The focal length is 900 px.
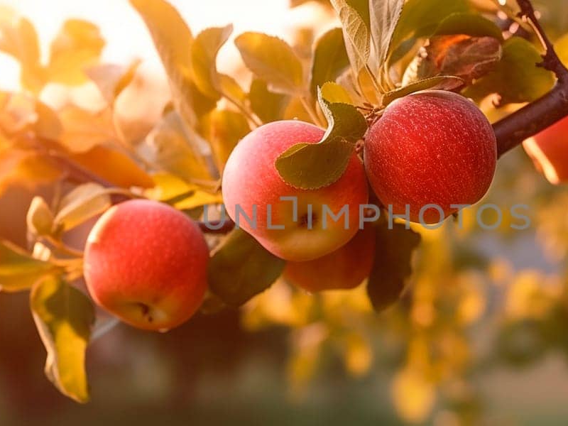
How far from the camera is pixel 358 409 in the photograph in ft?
33.2

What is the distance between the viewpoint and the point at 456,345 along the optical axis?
2.56m

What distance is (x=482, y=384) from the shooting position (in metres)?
3.19

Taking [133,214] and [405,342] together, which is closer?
[133,214]

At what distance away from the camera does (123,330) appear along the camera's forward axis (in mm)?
8909

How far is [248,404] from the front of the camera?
9.93 m

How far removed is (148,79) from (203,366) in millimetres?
6154

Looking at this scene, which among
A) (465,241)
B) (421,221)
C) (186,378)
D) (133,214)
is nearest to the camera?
(421,221)

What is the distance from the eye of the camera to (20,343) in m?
8.52

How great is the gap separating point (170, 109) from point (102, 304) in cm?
18

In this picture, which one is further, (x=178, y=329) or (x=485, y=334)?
(x=178, y=329)

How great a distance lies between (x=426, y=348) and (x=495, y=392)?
3957mm

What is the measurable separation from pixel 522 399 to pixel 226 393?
319 centimetres

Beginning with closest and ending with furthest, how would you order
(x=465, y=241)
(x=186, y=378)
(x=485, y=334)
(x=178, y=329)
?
(x=465, y=241) → (x=485, y=334) → (x=178, y=329) → (x=186, y=378)

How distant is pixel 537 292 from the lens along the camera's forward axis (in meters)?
2.53

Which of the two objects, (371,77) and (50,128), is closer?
(371,77)

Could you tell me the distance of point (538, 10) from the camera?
909 mm

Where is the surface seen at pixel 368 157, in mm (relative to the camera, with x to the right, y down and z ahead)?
(52, -34, 557)

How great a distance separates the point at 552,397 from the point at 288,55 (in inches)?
363

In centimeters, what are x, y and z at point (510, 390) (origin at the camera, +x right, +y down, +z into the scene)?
(232, 182, 902)

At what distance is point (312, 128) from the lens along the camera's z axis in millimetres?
589

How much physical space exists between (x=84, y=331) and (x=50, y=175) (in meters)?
0.21

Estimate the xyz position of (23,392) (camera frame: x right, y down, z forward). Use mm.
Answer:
(-2547, 1760, 9061)
